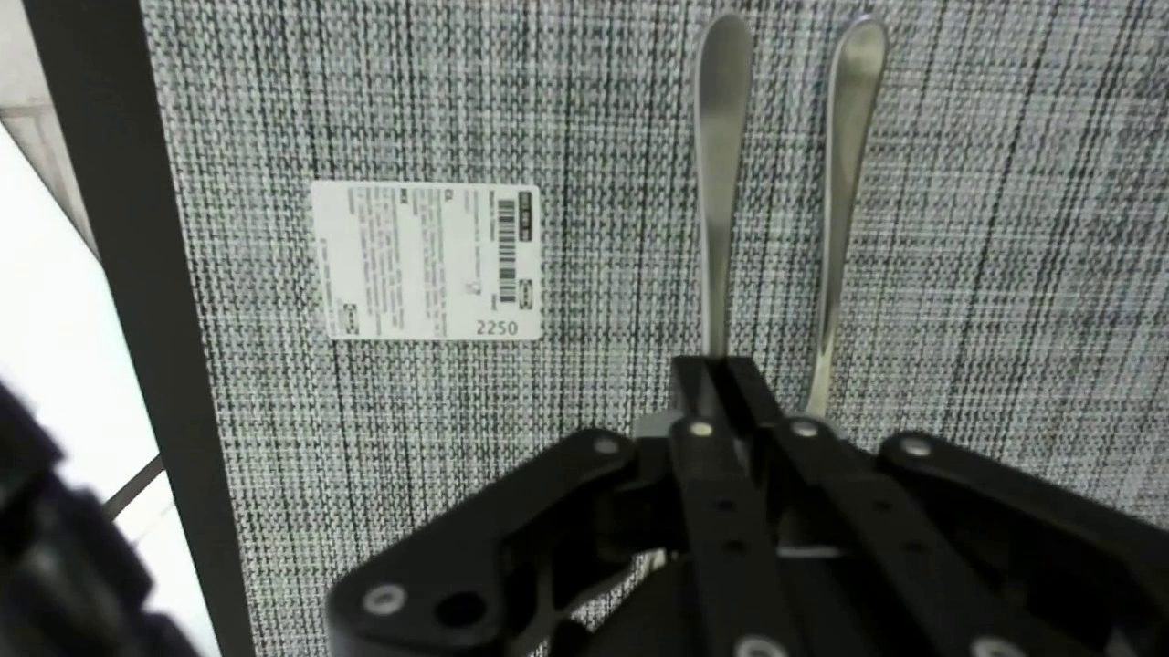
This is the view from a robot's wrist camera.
width (the white label) = 6.2 cm.
